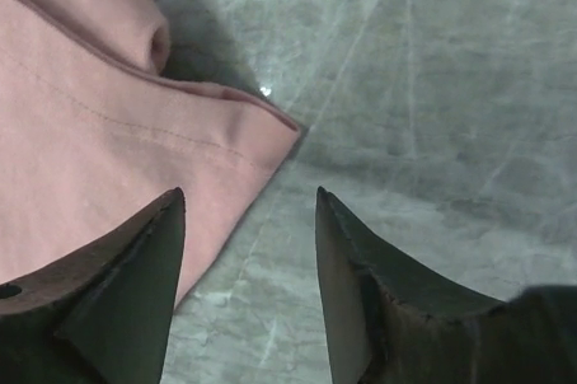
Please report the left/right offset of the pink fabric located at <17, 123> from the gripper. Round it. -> Left by 8 cm.
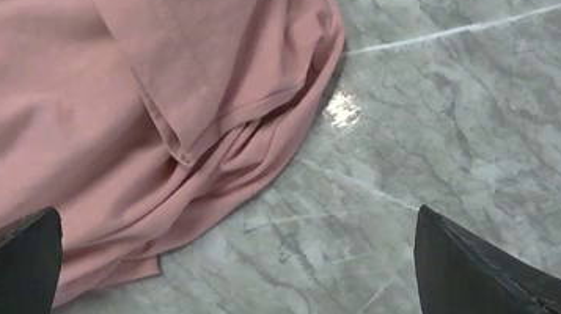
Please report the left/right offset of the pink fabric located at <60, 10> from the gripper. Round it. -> Left by 8 cm.
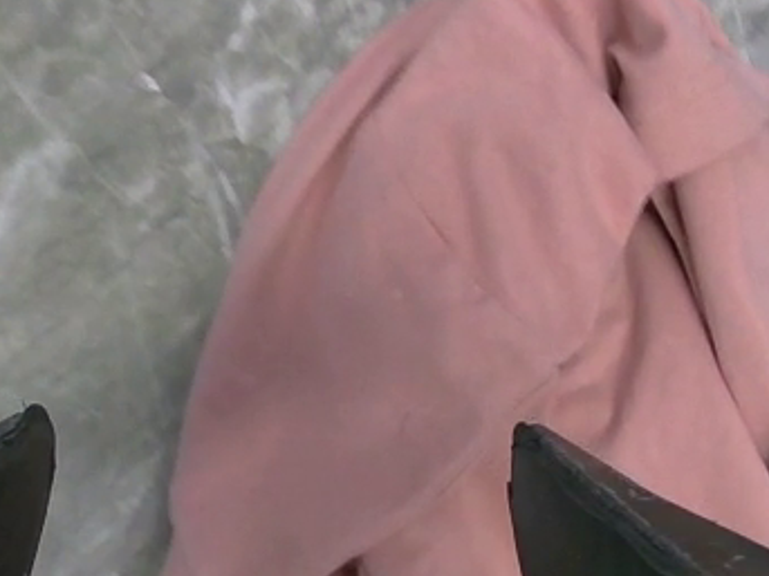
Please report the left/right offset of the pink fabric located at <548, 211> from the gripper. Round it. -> Right by 7 cm.
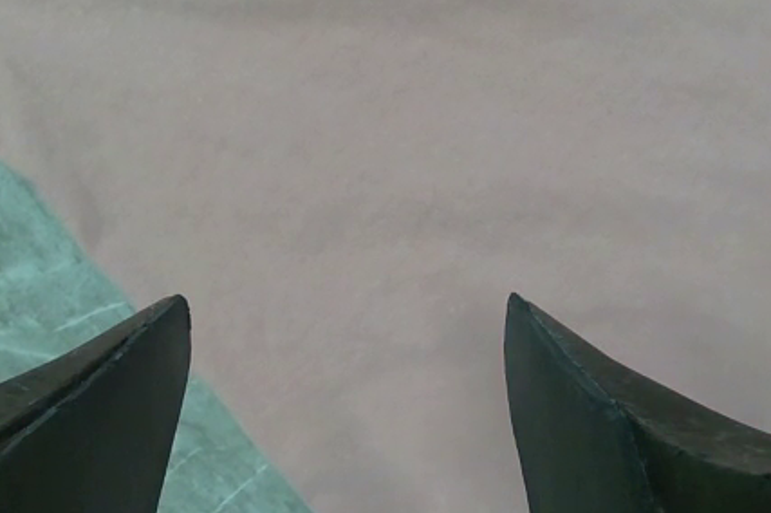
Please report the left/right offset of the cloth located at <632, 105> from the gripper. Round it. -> Right by 10 cm.
